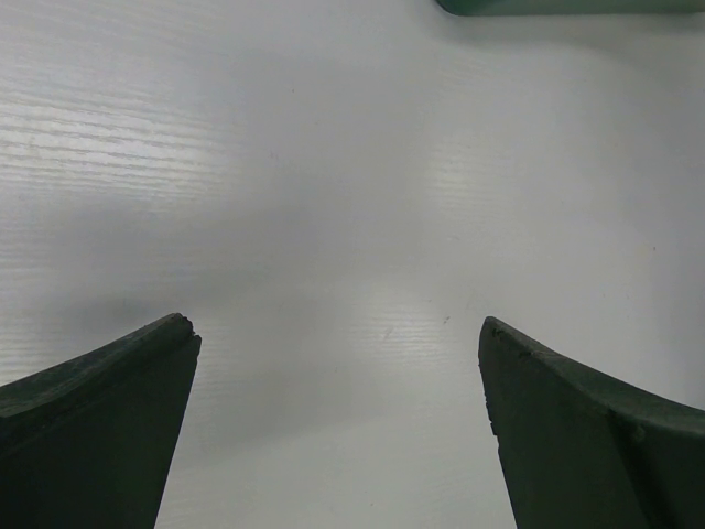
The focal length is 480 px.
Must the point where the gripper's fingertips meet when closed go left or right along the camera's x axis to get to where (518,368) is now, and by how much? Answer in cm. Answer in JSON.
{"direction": "right", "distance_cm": 4.4}

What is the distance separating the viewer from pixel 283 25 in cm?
22.8

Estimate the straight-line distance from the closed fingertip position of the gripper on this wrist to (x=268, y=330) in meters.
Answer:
0.102

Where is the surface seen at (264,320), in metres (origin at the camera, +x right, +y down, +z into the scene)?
(-0.044, 0.028, 0.241)

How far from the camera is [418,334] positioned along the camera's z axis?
0.287m

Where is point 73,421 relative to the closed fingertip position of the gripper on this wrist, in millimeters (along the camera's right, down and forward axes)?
(-45, 10, -65)

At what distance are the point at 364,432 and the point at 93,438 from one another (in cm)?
20.7

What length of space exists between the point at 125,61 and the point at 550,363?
0.652ft

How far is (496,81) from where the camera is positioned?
291 millimetres

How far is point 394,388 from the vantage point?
0.934 ft

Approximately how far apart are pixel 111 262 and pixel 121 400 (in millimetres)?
121

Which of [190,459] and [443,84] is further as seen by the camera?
[443,84]

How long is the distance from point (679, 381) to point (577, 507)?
0.444 metres

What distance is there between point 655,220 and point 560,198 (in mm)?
117

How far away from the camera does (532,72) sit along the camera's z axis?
0.998ft

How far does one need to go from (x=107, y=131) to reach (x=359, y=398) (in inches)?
7.31

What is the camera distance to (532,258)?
0.325 meters

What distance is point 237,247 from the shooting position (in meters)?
0.230

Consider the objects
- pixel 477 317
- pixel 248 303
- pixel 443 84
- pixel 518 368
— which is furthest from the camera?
pixel 477 317

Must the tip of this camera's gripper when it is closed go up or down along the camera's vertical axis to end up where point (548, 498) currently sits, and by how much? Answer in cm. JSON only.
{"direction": "down", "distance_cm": 2.9}

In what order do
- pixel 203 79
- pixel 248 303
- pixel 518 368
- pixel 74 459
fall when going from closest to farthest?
pixel 74 459, pixel 518 368, pixel 203 79, pixel 248 303

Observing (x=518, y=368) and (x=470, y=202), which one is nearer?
(x=518, y=368)

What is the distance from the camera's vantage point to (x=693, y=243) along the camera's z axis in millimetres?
416

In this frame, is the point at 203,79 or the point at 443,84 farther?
the point at 443,84

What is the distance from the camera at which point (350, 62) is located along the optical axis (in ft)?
0.807

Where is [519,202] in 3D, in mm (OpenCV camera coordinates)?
(109, -41, 313)

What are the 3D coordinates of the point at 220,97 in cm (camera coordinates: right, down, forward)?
(-6.0, -7.6, 21.8)
